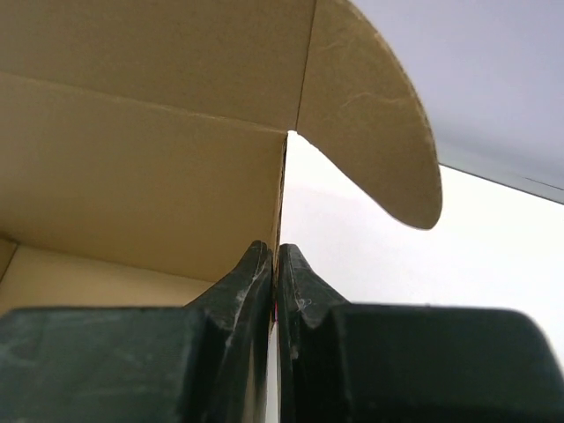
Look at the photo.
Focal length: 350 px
deeper object, the surface at (220,164) vs the surface at (144,246)	the surface at (144,246)
distance from the surface at (144,246) to the surface at (220,164)	15 cm
camera range to the surface at (51,81)	16 cm
the surface at (505,205) camera distance	45 cm
